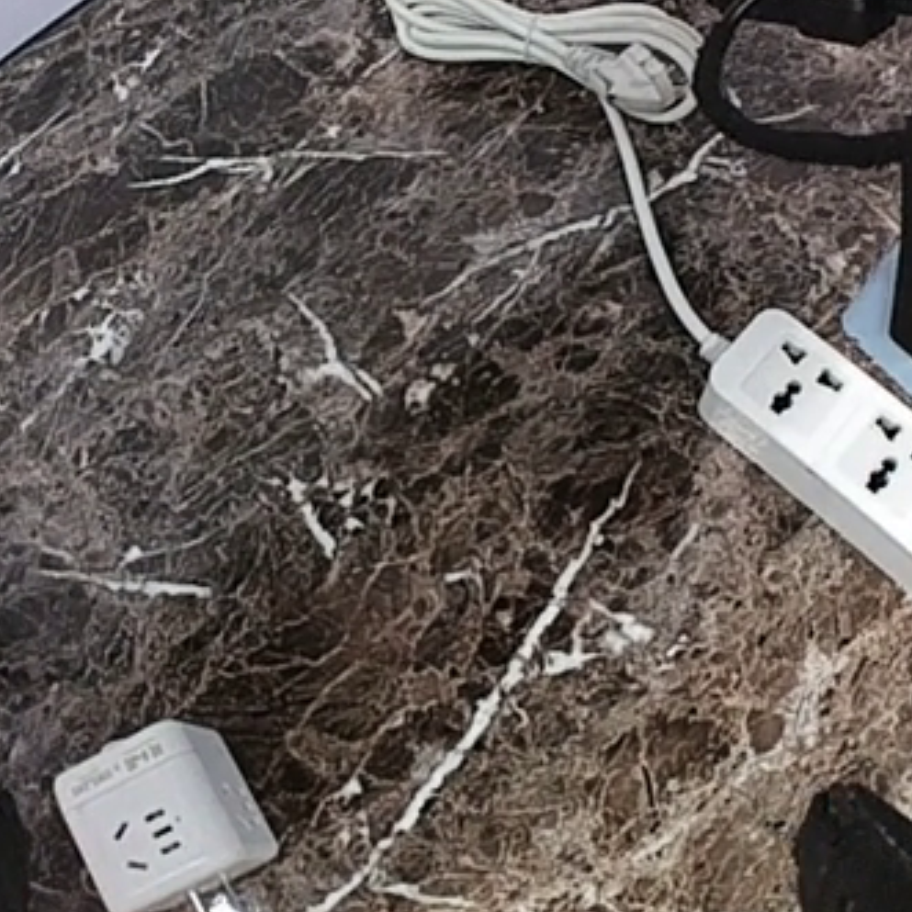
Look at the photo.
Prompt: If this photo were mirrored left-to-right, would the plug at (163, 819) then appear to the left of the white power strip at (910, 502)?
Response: no

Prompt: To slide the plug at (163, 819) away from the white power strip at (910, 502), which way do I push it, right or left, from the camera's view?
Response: left

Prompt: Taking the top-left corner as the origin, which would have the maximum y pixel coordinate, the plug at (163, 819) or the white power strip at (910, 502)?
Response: the plug

